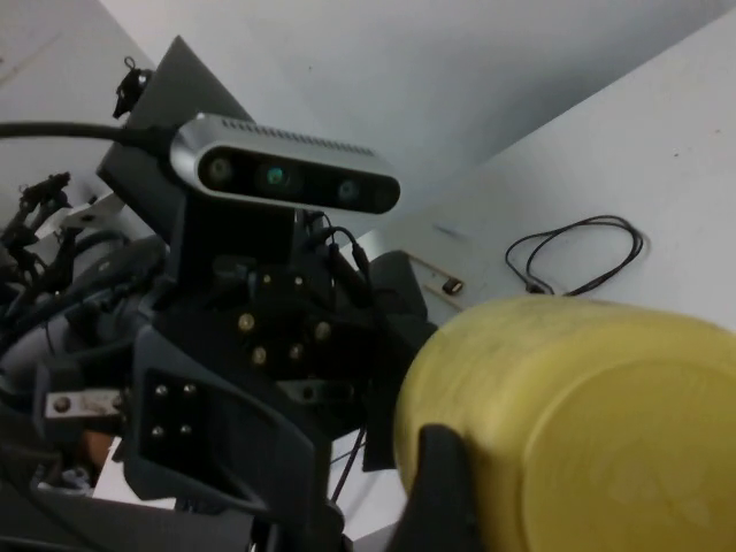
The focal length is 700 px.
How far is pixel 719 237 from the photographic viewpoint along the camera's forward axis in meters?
0.69

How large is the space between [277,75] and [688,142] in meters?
0.53

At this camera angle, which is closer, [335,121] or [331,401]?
[331,401]

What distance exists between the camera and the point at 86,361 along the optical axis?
0.21 m

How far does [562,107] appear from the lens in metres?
1.03

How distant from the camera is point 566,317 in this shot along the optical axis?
126mm

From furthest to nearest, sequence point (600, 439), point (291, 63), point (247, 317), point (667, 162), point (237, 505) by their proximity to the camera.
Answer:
point (291, 63) → point (667, 162) → point (247, 317) → point (237, 505) → point (600, 439)

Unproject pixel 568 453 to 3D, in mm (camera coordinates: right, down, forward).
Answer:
(33, 26, 113)

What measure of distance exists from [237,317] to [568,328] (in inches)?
5.44

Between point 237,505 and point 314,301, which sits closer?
point 237,505

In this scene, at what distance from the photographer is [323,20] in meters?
0.91

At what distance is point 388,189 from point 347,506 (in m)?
0.54

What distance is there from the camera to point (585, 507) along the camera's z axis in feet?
0.37

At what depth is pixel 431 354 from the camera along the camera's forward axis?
0.17m

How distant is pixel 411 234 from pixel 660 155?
35.4cm

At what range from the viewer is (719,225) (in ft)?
2.29

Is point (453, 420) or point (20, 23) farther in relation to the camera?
point (20, 23)

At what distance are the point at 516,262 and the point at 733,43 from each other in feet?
1.37

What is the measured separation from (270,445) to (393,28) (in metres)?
0.85

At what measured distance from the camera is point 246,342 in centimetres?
23.8

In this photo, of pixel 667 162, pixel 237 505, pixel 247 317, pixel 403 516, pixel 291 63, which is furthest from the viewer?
pixel 291 63

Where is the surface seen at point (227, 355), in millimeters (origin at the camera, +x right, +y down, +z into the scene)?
(-37, 17, 185)

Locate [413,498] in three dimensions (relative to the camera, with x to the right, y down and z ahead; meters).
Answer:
(0.006, 0.027, 0.090)
